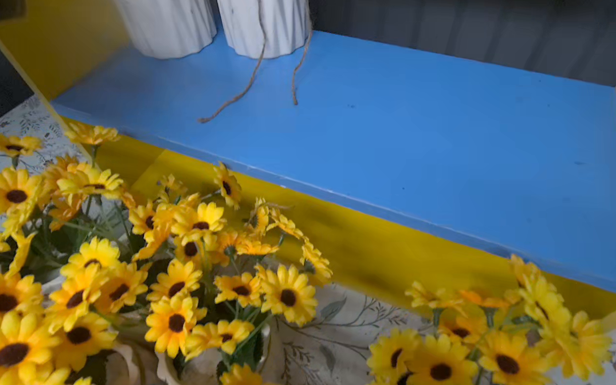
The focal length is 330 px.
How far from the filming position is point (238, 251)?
0.823 ft

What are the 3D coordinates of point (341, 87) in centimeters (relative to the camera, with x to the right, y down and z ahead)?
(3.5, -9.6, 33.3)

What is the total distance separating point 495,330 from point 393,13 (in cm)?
49.5

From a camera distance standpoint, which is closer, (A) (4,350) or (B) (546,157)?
(A) (4,350)

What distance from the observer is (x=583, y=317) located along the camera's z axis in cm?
17.5

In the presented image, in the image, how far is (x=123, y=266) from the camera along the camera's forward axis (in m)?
0.23

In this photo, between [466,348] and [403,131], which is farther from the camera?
[403,131]

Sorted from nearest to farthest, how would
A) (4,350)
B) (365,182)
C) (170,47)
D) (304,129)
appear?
(4,350) → (365,182) → (304,129) → (170,47)

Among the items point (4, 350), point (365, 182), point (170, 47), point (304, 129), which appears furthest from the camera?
point (170, 47)

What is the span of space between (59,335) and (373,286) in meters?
0.26

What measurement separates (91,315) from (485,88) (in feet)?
1.19

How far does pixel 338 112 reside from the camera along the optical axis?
30.9cm

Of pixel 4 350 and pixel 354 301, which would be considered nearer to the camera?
pixel 4 350

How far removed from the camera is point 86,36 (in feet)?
1.18

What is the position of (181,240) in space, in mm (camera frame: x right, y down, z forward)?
(-86, 32, 233)

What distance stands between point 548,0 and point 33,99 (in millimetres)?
807

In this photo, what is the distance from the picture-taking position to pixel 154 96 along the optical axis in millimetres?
339

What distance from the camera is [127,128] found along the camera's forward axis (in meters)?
0.32

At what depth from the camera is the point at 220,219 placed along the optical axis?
9.31 inches

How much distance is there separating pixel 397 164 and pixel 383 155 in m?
0.01

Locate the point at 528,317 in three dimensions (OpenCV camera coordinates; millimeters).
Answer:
(128, 68, 178)

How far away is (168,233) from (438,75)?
0.29 m

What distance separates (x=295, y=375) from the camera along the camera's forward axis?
30.2 centimetres
